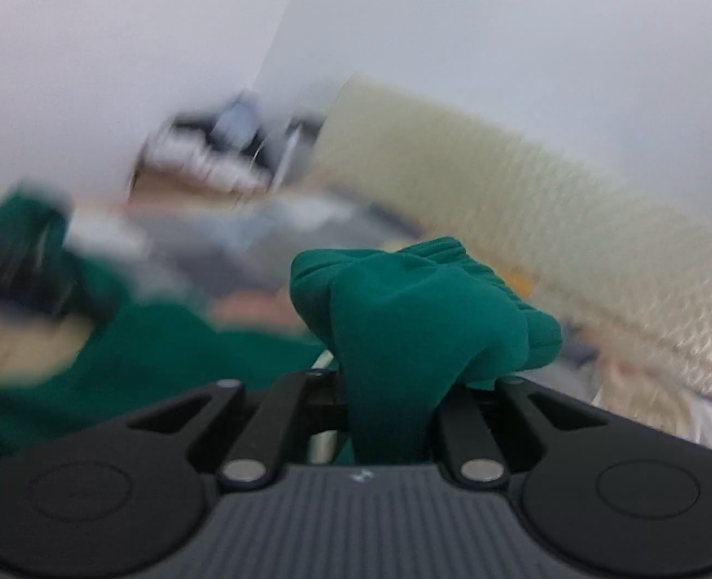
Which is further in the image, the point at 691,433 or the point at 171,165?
the point at 171,165

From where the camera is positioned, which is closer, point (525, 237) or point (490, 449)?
point (490, 449)

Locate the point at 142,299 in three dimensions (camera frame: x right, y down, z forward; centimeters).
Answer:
(-25.1, 1.6, 43.2)

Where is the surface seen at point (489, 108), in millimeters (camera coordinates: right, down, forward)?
(427, -572, 1160)

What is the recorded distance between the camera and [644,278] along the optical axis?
94.6cm

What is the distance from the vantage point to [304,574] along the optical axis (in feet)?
0.13

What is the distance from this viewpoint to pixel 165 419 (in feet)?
0.25

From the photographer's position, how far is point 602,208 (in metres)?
0.99

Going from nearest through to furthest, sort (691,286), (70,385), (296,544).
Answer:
1. (296,544)
2. (70,385)
3. (691,286)

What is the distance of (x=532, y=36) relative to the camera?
1055 mm

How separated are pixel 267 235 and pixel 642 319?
40.82 inches

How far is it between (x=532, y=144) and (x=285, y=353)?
0.96 meters

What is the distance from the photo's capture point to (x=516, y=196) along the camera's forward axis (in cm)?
108.7

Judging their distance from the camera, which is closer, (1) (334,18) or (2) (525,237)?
(2) (525,237)

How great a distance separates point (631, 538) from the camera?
0.04 m

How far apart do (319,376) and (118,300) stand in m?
0.40

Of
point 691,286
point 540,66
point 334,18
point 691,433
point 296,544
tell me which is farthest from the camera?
point 334,18

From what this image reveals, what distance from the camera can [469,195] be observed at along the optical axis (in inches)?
44.98

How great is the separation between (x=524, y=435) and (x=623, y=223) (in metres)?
1.17

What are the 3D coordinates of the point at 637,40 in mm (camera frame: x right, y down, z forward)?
(924, -792, 900)

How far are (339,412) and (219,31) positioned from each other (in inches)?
62.50

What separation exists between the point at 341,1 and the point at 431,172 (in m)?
0.82

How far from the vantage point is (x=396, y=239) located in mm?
932
